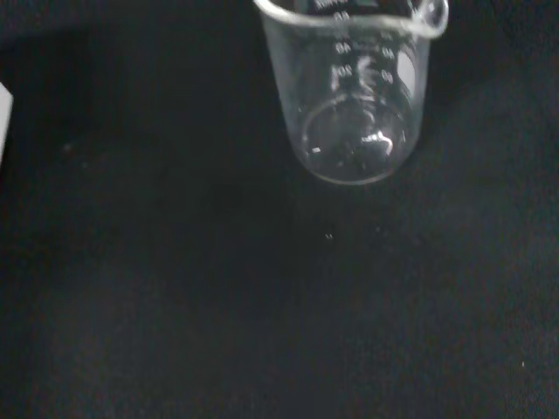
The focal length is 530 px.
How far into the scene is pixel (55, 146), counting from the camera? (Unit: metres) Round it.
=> I'd say 0.24 metres.
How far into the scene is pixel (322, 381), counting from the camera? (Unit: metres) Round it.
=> 0.17 metres.
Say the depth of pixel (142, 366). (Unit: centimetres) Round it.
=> I'd say 18 centimetres.
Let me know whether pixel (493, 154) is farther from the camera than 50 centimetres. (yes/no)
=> no
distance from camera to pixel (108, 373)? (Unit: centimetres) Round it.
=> Roughly 18 centimetres.
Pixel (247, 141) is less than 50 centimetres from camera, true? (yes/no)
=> yes
